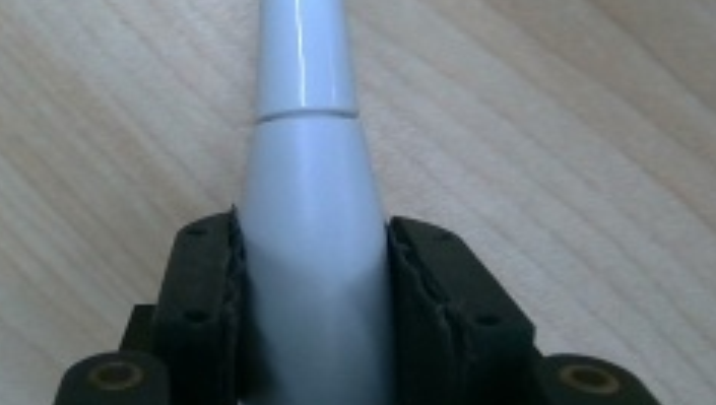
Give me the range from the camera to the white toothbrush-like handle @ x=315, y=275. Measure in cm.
Around 8.5cm.

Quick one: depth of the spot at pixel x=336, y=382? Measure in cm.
Around 8.3cm.

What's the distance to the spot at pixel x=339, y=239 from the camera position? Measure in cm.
Around 8.6cm.

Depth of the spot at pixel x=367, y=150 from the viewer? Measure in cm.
Around 11.2cm.

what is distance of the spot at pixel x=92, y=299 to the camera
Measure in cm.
Around 10.7cm.

